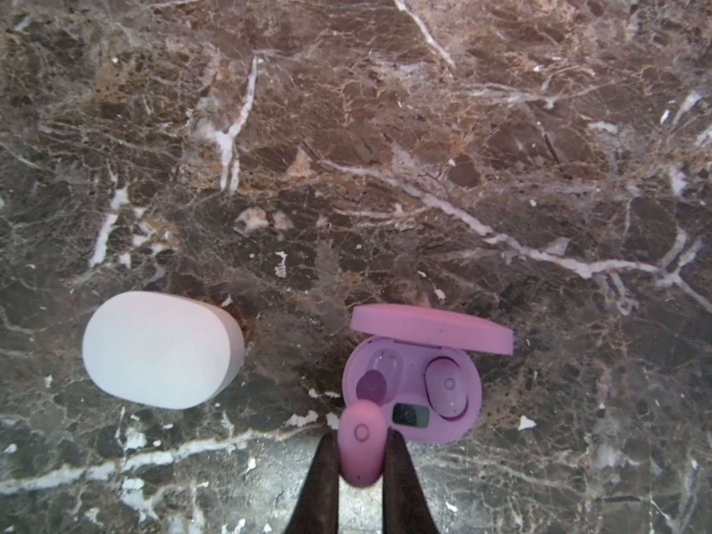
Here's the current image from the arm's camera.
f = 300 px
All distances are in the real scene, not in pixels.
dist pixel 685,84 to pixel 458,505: 24.2 centimeters.
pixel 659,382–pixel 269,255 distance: 20.2 centimeters.
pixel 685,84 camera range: 16.8 centimeters.
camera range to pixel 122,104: 15.9 centimeters.
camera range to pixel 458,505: 13.6 centimeters.
